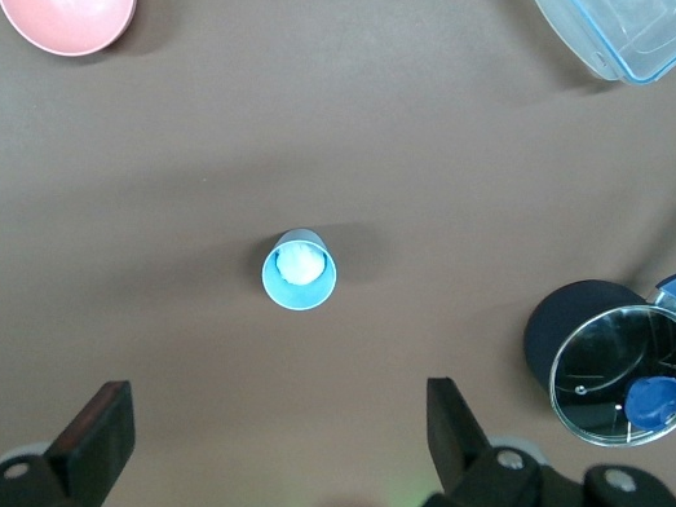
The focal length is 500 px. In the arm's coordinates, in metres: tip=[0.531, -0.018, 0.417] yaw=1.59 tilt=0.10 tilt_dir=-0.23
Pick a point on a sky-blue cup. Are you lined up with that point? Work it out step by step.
Sky-blue cup: at (290, 295)
Where the gripper would land: (310, 176)
Offset right in the picture ≈ -0.023 m
Offset up in the picture ≈ -0.126 m
Picture right, in the arm's axes = (cos(yaw), sin(yaw)) = (cos(1.59), sin(1.59)) = (-0.019, 1.000)
Picture up, in the arm's axes = (-sin(yaw), cos(yaw)) = (-1.000, -0.019)
Move = offset right · picture right + offset up · picture up = -0.023 · (-0.019, 1.000) + (-0.126) · (-1.000, -0.019) = (0.126, -0.021) m
Target = tip + move = (0.531, -0.018) + (0.126, -0.021) = (0.657, -0.039) m
Distance to move = √(0.126² + (-0.021)²) = 0.128 m
Lined up (within 0.02 m)? 0.128 ≥ 0.02, so no
